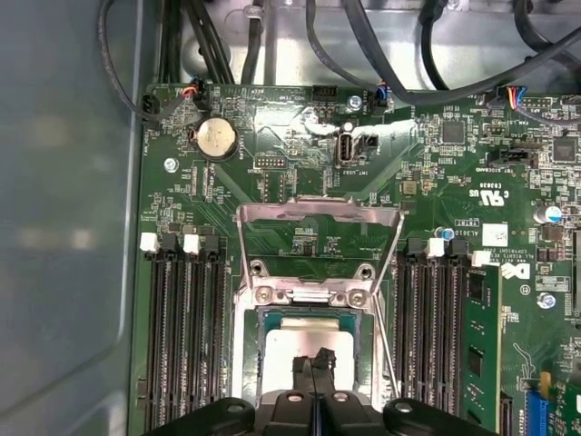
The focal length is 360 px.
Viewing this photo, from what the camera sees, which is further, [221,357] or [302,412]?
[221,357]

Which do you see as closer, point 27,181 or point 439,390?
point 27,181

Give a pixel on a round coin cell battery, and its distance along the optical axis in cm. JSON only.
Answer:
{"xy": [217, 139], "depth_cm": 18.1}

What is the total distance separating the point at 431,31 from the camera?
0.650 ft

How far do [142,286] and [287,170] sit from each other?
0.095 metres

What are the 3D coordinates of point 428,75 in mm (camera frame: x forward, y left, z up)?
(200, -78, 82)

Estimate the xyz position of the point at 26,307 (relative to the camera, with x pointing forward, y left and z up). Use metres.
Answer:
(0.113, 0.084, -0.027)

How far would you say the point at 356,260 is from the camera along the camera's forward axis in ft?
0.607

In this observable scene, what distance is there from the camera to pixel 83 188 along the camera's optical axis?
143mm

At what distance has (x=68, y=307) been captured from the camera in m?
0.136

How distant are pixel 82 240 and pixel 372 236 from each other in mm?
133

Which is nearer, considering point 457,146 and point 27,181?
point 27,181

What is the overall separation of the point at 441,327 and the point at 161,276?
0.470 ft

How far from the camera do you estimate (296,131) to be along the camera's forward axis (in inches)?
7.41

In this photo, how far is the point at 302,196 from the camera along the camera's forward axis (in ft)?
0.611

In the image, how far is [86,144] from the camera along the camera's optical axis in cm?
14.3

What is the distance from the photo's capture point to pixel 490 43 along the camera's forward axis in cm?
20.3

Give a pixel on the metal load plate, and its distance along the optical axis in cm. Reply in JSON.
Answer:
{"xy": [319, 212], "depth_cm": 18.2}

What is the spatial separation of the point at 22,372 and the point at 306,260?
122 millimetres
